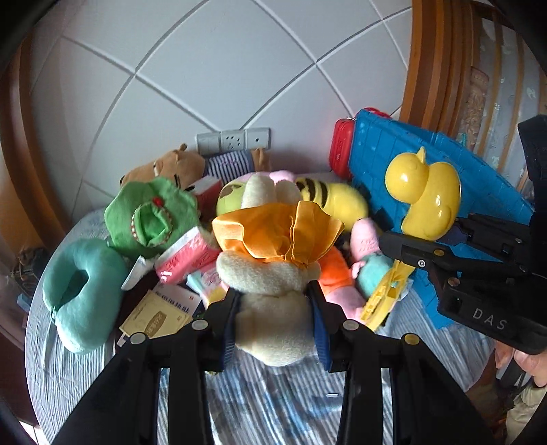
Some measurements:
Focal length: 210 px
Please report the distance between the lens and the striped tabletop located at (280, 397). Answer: 10.2 inches
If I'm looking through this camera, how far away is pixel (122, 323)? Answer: 10.9 inches
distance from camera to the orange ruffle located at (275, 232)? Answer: 4.3 inches
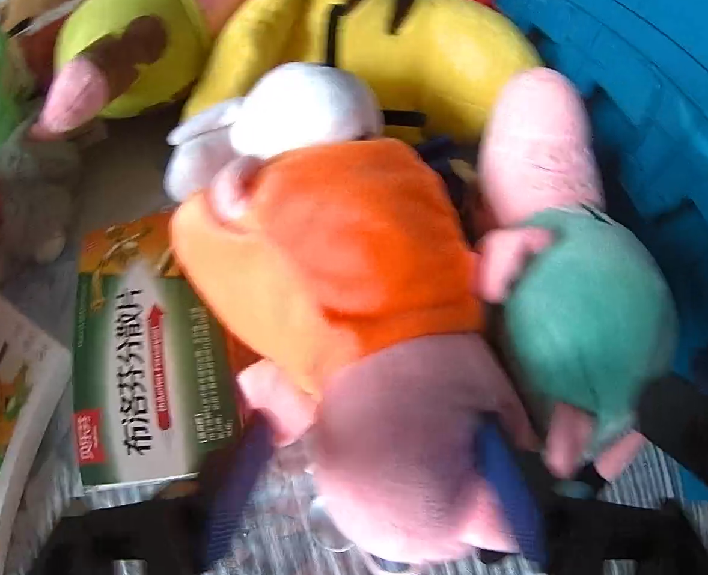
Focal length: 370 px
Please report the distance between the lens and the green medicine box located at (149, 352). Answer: 6.0 inches
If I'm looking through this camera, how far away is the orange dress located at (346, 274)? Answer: 4.8 inches
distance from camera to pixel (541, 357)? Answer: 5.0 inches
